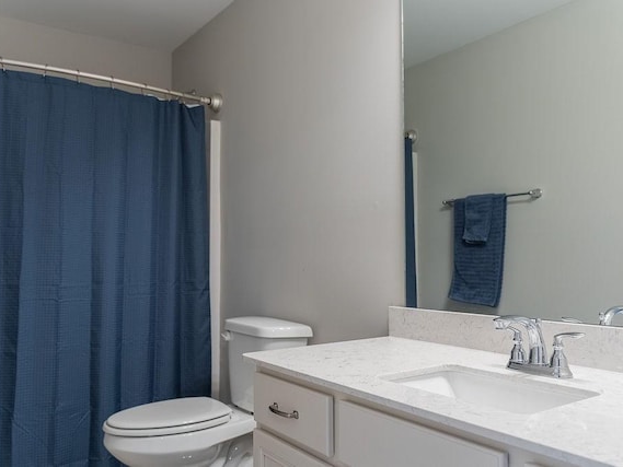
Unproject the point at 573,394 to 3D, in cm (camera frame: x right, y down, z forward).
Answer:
(49, 30, 99)

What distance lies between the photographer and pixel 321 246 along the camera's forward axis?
1930 mm

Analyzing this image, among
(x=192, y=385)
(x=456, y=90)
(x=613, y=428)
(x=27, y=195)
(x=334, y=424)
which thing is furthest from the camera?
(x=192, y=385)

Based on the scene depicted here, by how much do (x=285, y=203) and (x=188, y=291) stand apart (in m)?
0.73

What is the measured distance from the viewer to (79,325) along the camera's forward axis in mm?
2190

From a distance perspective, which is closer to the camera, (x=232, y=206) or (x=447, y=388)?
(x=447, y=388)

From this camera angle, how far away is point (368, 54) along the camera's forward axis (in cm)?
175

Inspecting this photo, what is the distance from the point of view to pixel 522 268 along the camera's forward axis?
1.35m

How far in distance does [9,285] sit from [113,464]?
2.94ft

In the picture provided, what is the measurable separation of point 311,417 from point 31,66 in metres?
1.93

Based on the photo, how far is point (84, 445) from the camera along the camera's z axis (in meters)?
2.19

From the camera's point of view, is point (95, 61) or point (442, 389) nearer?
point (442, 389)

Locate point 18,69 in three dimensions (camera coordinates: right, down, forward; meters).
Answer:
(-1.53, -0.86, 2.71)

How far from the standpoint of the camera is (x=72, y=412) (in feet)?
7.11

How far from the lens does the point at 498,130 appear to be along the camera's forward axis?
1424mm

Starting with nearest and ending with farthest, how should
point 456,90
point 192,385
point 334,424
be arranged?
1. point 334,424
2. point 456,90
3. point 192,385

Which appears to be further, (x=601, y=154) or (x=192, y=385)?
(x=192, y=385)

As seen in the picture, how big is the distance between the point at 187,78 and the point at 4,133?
1175 millimetres

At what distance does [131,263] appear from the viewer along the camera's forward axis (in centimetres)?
235

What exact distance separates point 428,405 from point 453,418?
2.5 inches

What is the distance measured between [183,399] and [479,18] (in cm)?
171

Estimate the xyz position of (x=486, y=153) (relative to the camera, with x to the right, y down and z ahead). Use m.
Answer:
(0.49, -0.22, 1.45)

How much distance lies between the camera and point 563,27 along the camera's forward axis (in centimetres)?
127
